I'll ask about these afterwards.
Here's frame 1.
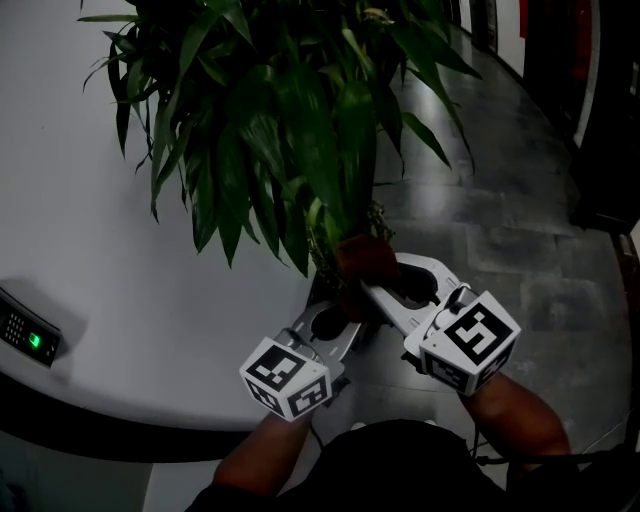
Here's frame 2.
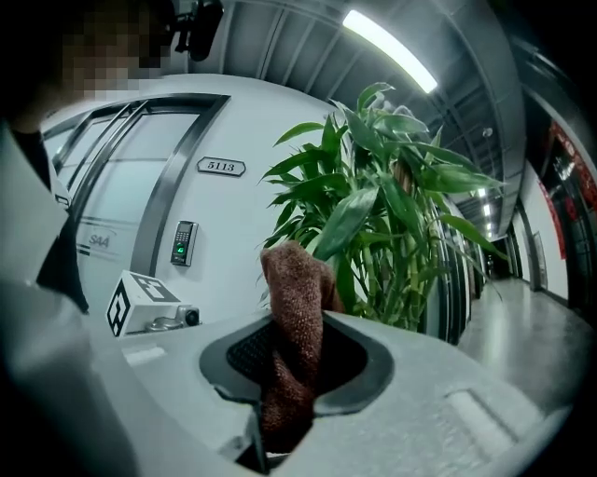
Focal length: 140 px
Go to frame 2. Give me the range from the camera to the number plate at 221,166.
649 mm
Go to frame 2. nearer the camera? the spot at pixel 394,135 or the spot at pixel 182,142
the spot at pixel 394,135
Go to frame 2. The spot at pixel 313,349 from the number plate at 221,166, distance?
855 mm
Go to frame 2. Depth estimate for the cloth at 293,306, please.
80 mm
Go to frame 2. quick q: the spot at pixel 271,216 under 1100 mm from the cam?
yes
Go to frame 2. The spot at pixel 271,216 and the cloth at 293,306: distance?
623 mm
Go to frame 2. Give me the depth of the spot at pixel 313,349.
74 mm
